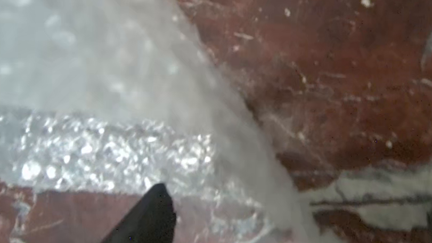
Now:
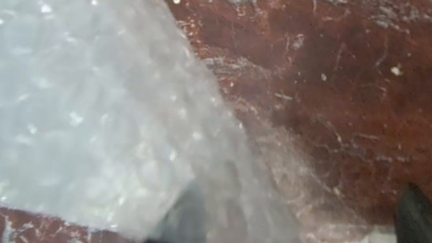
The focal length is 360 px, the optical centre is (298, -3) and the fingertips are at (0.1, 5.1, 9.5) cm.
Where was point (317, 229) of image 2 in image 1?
[280, 178]
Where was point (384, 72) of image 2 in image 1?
[353, 4]
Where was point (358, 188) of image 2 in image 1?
[325, 132]
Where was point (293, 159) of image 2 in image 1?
[254, 104]
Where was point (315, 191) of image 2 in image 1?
[278, 137]
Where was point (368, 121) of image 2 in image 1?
[336, 59]
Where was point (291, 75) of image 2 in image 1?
[251, 12]
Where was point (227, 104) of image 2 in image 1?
[181, 46]
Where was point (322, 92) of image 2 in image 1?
[285, 29]
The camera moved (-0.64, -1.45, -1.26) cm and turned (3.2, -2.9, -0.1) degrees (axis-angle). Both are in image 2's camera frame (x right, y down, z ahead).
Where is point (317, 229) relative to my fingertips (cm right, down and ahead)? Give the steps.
Same point in image 1: (280, 178)
Lens distortion: small, but non-square pixels can throw off triangulation
Depth by eye ≈ 12.0 cm
Right of the camera ≈ 0.6 cm
Down from the camera ≈ 7.2 cm
Offset = (right, down, depth) - fingertips = (0.6, 7.2, 12.0) - (0.1, 5.1, 9.5) = (0.5, 2.1, 2.5) cm
Would the fingertips close on that exact spot? no
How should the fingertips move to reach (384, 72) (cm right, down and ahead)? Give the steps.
Same point in image 1: (353, 4)
Lens distortion: small, but non-square pixels can throw off triangulation
Depth by eye ≈ 11.4 cm
Right of the camera ≈ 2.7 cm
Down from the camera ≈ 2.2 cm
Offset = (right, down, depth) - fingertips = (2.7, 2.2, 11.4) - (0.1, 5.1, 9.5) = (2.6, -2.9, 1.9) cm
Would the fingertips close on that exact spot? no
